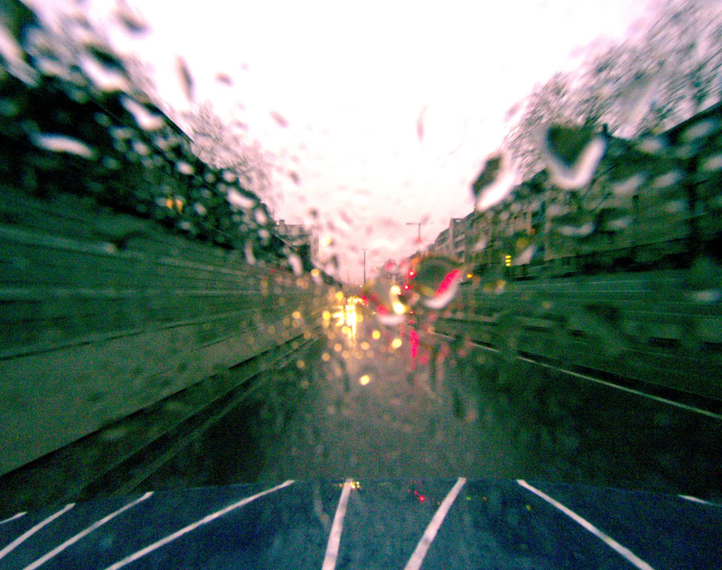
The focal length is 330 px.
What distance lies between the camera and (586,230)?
32.3 metres

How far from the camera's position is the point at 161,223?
491cm

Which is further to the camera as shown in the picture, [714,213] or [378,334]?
[714,213]

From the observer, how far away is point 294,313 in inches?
622

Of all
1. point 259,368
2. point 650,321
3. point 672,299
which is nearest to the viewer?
point 259,368

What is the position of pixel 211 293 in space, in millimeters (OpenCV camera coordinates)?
(-3081, 187, 6707)

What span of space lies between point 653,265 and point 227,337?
18618mm

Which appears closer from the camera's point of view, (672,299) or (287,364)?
(287,364)

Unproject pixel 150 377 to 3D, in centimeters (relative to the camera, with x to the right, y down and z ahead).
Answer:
(-299, 130, 450)

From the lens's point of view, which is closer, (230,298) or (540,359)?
(230,298)

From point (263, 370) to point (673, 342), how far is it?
1681 cm

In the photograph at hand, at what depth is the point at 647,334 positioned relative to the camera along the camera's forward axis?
638 inches

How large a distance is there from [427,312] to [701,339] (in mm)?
51472

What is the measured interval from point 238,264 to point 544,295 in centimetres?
2363

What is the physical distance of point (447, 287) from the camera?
51.0 meters

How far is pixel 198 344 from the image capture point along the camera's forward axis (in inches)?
236

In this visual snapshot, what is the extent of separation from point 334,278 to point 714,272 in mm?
41662

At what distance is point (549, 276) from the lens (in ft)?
80.9

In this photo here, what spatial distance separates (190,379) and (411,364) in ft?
18.5

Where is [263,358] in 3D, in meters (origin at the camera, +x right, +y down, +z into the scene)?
(-3.16, 2.35, 10.36)

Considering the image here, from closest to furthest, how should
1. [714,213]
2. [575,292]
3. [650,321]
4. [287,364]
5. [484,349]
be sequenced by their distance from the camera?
[287,364]
[484,349]
[650,321]
[575,292]
[714,213]

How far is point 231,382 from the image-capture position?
23.0 feet

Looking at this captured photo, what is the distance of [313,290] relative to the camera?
75.9ft
